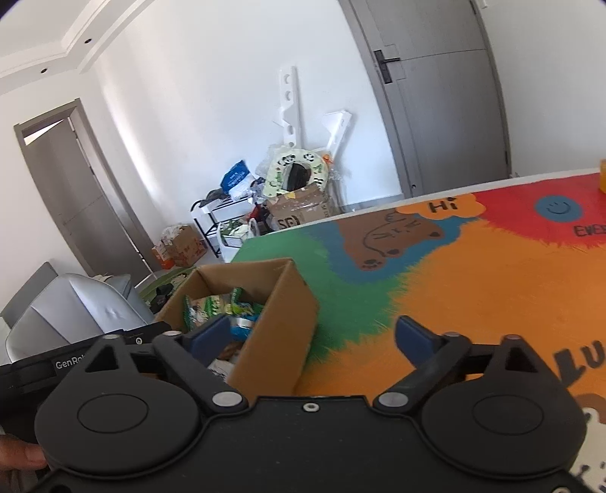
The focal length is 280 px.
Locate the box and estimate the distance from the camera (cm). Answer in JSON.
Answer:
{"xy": [280, 334], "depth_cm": 25.3}

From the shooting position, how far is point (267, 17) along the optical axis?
53.64 inches

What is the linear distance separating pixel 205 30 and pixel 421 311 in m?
2.173

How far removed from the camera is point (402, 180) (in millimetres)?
1863

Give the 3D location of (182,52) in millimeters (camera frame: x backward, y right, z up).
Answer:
(-1566, -952, 1467)

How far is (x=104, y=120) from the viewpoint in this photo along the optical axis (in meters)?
1.931

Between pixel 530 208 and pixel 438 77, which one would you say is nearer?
pixel 530 208

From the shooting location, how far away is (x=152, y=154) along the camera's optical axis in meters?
2.137

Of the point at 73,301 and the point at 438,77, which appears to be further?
the point at 438,77

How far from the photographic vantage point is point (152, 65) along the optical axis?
1.642 m

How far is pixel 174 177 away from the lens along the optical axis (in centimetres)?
223.4

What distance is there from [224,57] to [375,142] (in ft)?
3.978

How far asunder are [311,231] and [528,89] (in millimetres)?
1450

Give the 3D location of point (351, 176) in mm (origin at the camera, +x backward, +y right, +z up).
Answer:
(-1927, 285, 517)

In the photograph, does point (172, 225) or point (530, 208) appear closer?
point (530, 208)

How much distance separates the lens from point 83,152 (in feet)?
6.340

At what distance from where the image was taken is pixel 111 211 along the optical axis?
7.358ft

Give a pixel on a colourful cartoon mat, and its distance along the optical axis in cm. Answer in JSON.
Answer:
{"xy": [474, 284], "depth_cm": 30.0}

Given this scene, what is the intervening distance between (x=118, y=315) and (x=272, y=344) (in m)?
0.743
